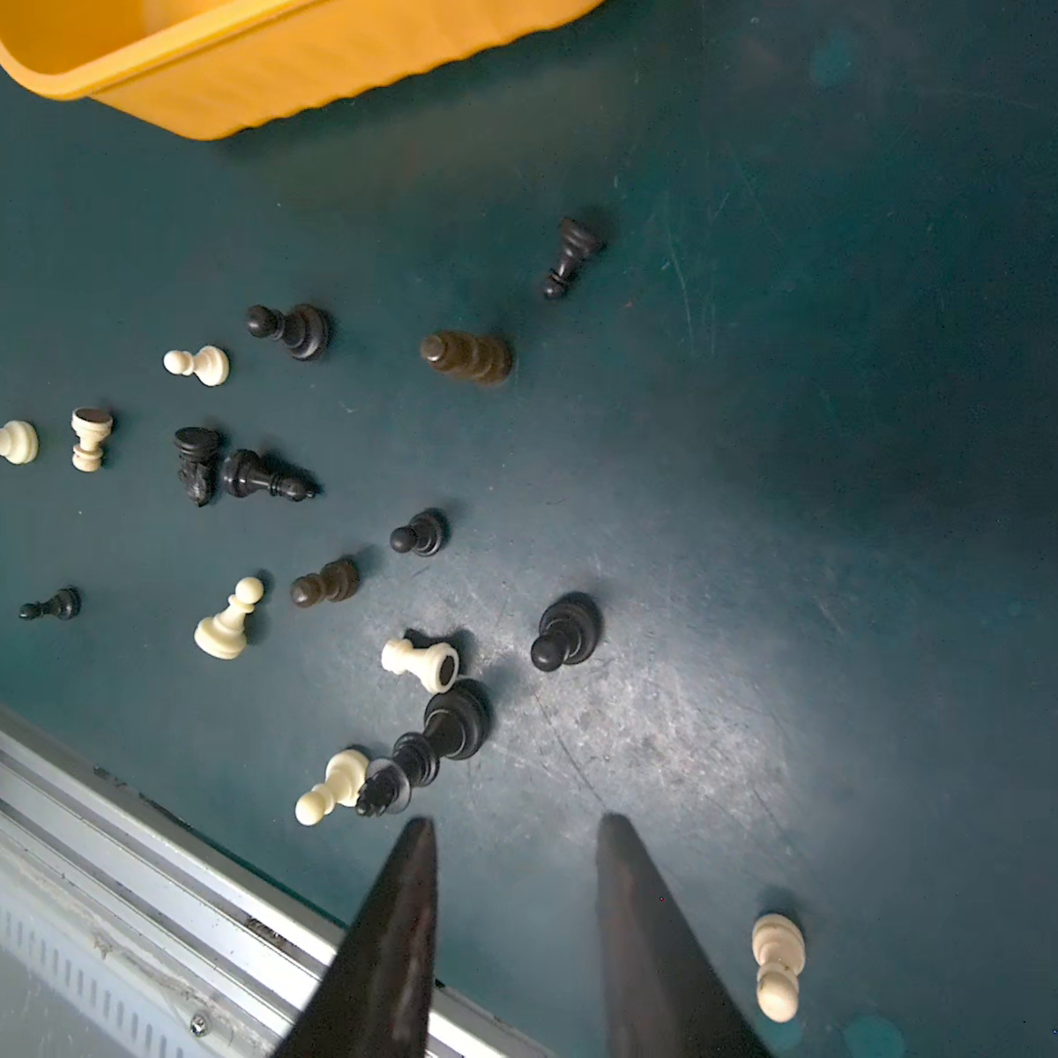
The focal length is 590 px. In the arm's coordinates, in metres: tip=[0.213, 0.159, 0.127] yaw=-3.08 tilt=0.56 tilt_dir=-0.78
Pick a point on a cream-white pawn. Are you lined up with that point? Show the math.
Cream-white pawn: at (774, 962)
Going straight down, the gripper lands at: (634, 654)
Gap right in the picture: about 0.046 m
Gap up in the picture: about -0.083 m
Picture right, in the arm's axes = (cos(yaw), sin(yaw)) = (cos(-3.08), sin(-3.08)) = (-0.998, -0.062)
Picture up, in the arm's axes = (-sin(yaw), cos(yaw)) = (0.062, -0.998)
Move = gap right * picture right + gap up * picture up = 0.046 * (-0.998, -0.062) + (-0.083) * (0.062, -0.998) = (-0.051, 0.080) m
Target = tip + move = (0.213, 0.159) + (-0.051, 0.080) = (0.162, 0.239) m
Distance to move = sqrt((-0.051)^2 + 0.080^2) = 0.095 m
Lined up (within 0.02 m)? 0.095 >= 0.02, so no
